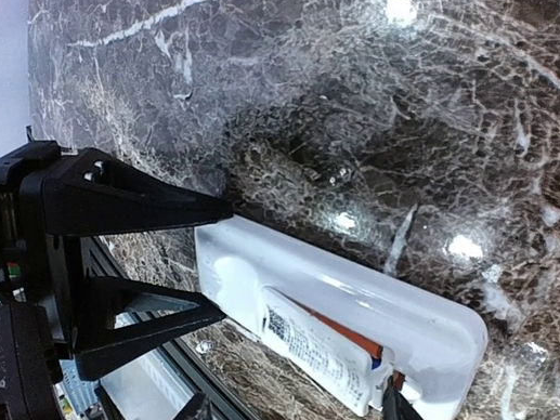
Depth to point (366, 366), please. approx. 3.9 in
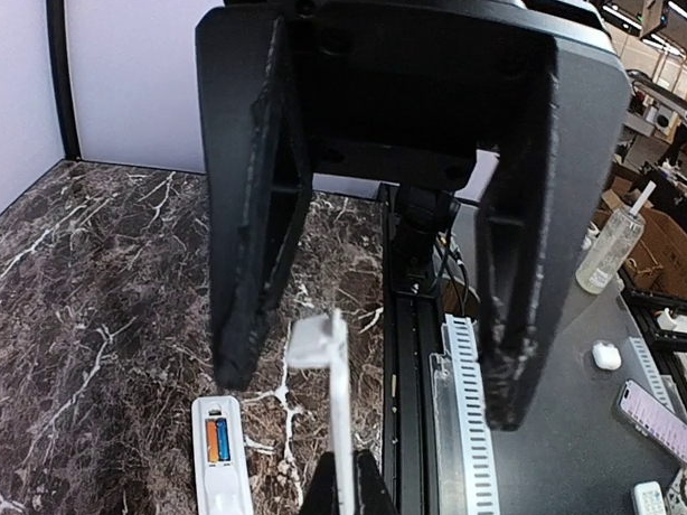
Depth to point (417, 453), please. approx. 14.1 in
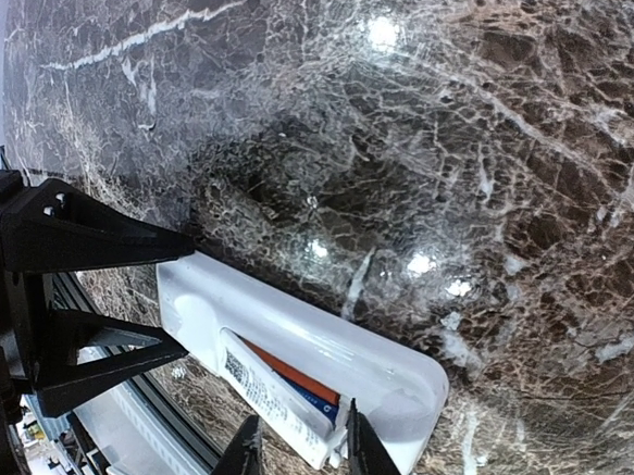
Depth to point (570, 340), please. approx. 3.1 in
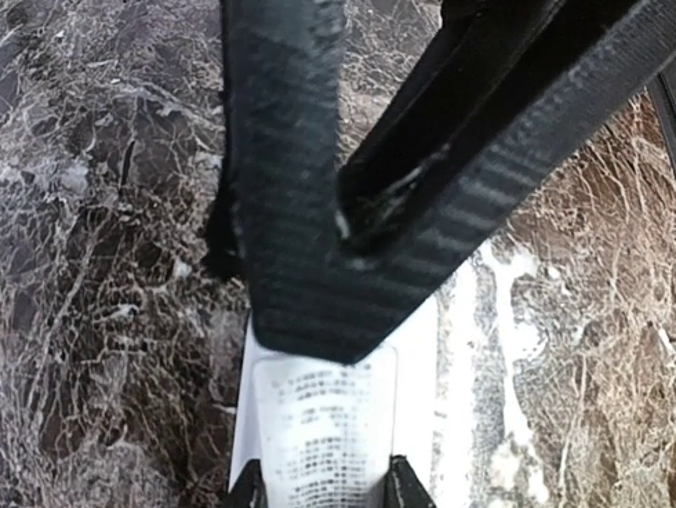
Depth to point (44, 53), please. approx. 6.2 in
